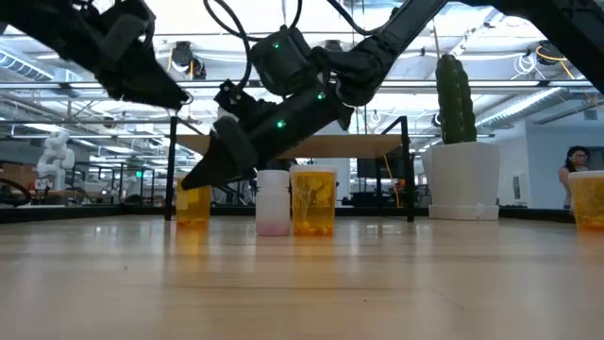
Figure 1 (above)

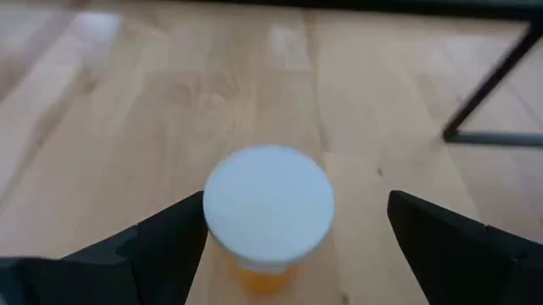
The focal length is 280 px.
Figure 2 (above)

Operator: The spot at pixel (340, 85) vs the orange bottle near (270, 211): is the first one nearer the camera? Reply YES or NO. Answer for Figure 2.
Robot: NO
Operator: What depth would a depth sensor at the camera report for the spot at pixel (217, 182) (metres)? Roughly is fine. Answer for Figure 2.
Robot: 0.10
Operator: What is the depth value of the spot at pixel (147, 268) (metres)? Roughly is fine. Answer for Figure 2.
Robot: 0.06
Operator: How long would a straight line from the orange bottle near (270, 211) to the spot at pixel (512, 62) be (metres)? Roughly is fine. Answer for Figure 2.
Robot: 0.16
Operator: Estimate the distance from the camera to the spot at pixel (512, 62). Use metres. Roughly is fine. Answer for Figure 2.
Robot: 0.15
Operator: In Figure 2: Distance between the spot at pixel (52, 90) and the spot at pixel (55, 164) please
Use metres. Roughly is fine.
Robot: 0.08
